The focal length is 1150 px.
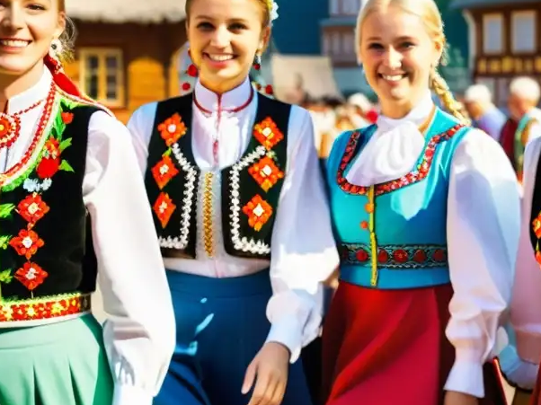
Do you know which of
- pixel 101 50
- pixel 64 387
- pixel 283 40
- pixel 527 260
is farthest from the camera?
pixel 283 40

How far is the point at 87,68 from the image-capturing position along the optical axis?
2419 cm

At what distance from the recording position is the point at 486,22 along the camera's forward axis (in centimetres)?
3638

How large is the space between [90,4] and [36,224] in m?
21.3

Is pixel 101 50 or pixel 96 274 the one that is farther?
pixel 101 50

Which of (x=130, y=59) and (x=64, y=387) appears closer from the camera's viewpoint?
(x=64, y=387)

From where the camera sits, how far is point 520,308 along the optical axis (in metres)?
3.06

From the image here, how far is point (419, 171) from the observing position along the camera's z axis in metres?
3.24

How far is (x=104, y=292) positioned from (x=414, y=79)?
1225mm

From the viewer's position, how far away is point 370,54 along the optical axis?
333 cm

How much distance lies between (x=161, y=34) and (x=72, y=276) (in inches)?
874

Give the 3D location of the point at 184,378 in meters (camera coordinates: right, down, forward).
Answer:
(-0.23, 0.48, 3.17)

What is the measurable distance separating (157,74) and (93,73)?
4.41 ft

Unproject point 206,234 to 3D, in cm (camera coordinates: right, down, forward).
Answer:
(-18, 9, 328)

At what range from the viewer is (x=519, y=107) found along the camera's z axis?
9356 millimetres

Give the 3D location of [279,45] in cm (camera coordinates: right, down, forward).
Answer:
(58, -1071, 7820)

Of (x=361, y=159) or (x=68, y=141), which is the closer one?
(x=68, y=141)

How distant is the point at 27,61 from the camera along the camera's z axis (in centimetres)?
256

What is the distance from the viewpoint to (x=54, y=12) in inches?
103

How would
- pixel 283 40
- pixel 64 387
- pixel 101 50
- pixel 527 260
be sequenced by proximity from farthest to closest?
pixel 283 40 → pixel 101 50 → pixel 527 260 → pixel 64 387

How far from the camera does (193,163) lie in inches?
132

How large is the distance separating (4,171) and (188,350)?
3.05 ft

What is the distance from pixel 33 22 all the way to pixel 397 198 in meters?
1.18
